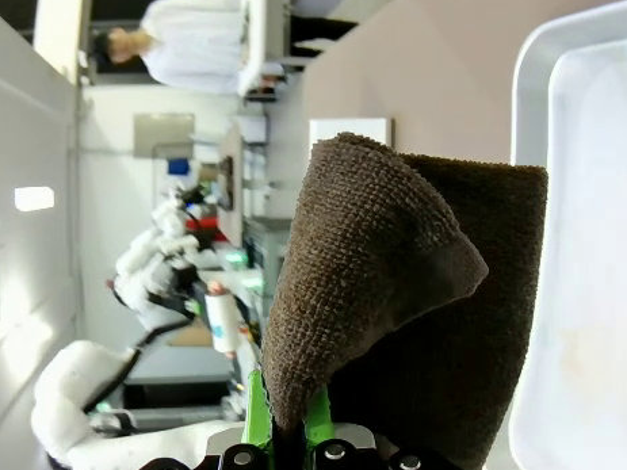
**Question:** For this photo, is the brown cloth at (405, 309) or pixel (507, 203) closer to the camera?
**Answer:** brown cloth at (405, 309)

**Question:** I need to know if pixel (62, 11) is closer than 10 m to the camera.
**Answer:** Yes.

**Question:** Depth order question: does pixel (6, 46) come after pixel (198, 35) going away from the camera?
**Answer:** Yes.

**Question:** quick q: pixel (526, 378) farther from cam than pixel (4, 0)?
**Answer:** No.

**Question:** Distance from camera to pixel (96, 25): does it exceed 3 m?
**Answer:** Yes.

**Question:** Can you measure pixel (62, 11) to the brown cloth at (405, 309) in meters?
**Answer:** 6.71

